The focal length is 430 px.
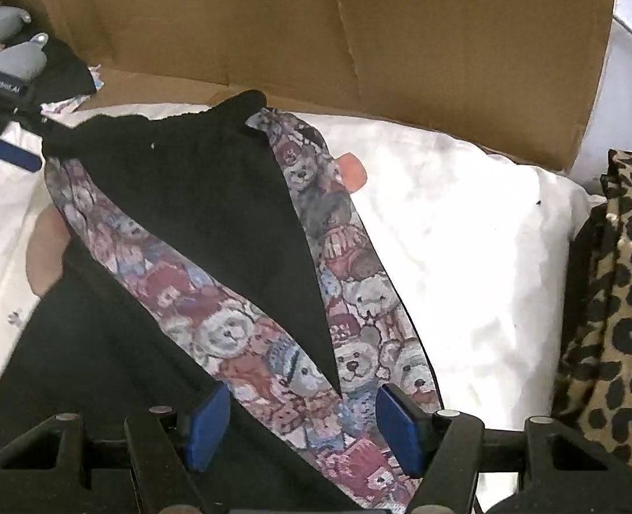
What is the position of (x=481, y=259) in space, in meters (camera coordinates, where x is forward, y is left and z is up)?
(0.301, -0.122, -0.001)

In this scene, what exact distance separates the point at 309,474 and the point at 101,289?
8.50 inches

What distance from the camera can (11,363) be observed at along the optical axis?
0.277 m

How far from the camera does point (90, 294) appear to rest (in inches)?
12.28

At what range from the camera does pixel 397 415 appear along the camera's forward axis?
10.8 centimetres

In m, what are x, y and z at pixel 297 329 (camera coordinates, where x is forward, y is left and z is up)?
(0.281, 0.012, -0.048)

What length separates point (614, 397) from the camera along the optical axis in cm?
16.8

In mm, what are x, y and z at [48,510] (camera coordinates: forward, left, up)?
(48, 42, -38)

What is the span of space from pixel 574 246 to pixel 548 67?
0.145m

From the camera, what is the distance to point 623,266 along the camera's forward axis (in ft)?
0.668

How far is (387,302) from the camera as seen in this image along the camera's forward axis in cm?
28.5

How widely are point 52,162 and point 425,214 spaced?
0.321m

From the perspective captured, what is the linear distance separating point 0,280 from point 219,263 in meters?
0.266

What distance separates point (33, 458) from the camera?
66 millimetres

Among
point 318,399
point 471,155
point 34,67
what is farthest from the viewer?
point 34,67

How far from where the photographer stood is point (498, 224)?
318 millimetres

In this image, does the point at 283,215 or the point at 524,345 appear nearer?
the point at 524,345

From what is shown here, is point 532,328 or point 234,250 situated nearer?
point 532,328

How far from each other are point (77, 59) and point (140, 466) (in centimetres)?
83.1

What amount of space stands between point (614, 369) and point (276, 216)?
0.876 ft

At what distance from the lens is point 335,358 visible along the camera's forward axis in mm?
270

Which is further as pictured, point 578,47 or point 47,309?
point 47,309

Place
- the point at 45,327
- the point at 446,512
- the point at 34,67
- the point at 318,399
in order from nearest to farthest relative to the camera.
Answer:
1. the point at 446,512
2. the point at 318,399
3. the point at 45,327
4. the point at 34,67
